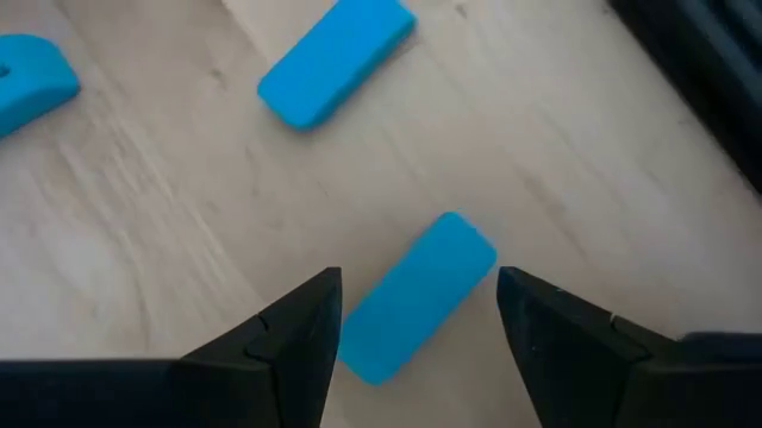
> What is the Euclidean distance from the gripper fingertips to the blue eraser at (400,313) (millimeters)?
15
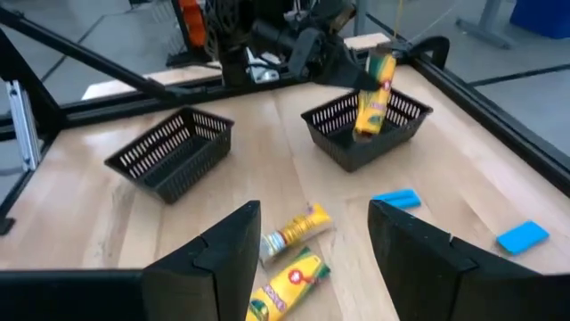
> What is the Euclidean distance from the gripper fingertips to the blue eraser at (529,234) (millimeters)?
316
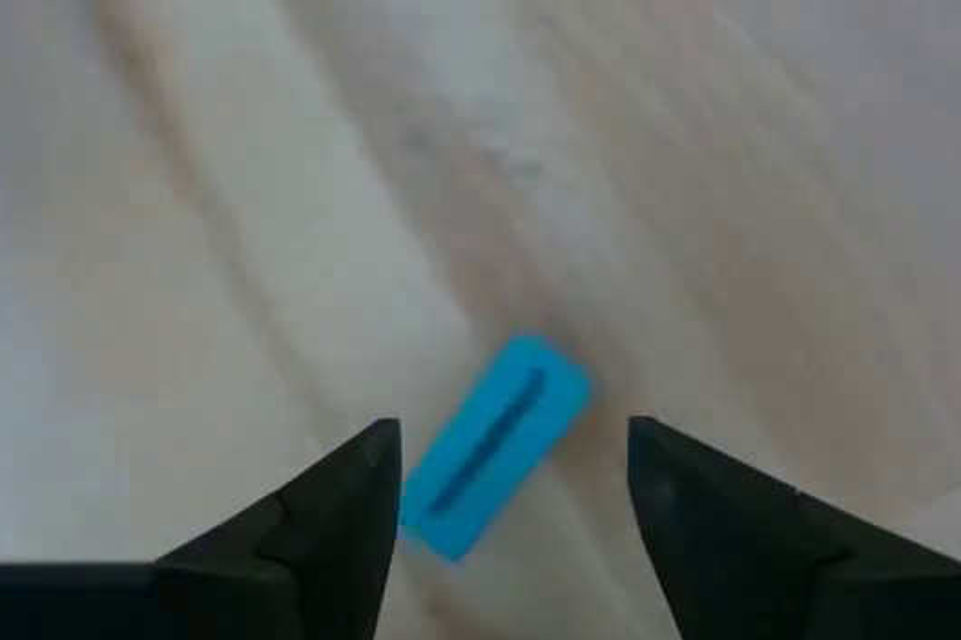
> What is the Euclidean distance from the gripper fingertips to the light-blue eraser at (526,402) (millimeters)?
24
